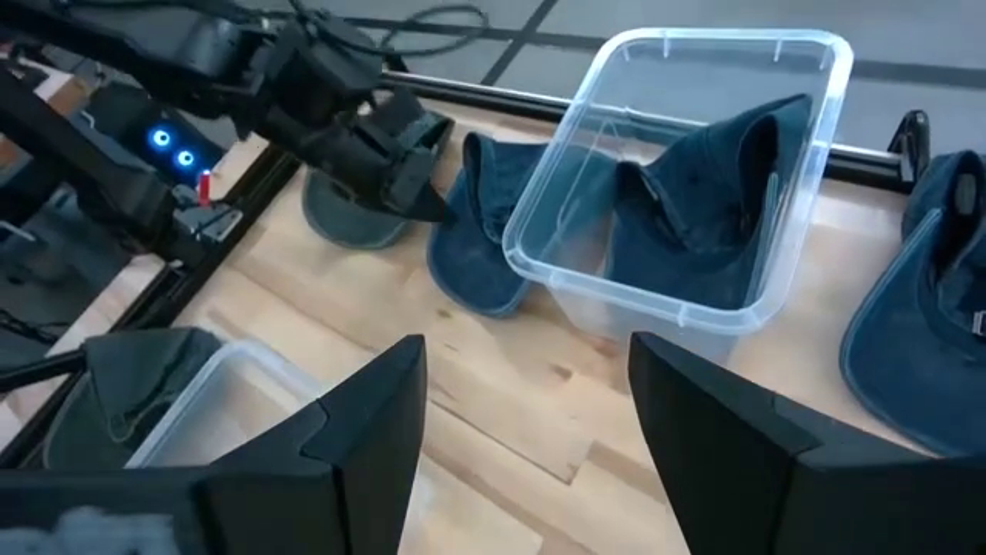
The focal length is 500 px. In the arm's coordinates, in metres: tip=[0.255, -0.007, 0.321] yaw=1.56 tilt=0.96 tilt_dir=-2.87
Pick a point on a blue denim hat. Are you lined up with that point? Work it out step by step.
Blue denim hat: at (912, 356)
Spot straight below the gripper: (673, 516)
Gap right in the image ≈ 0.188 m
Gap up in the image ≈ 0.097 m
Image right, in the arm's axes = (cos(yaw), sin(yaw)) = (cos(1.56), sin(1.56)) = (0.011, 1.000)
Image up, in the arm's axes = (-sin(yaw), cos(yaw)) = (-1.000, 0.011)
Move = gap right × image right + gap up × image up = 0.188 × (0.011, 1.000) + 0.097 × (-1.000, 0.011) = (-0.095, 0.189) m
Target = tip + move = (0.255, -0.007) + (-0.095, 0.189) = (0.160, 0.182) m
Distance to move = √((-0.095)² + 0.189²) = 0.212 m
Lined up (within 0.02 m)? 0.212 ≥ 0.02, so no
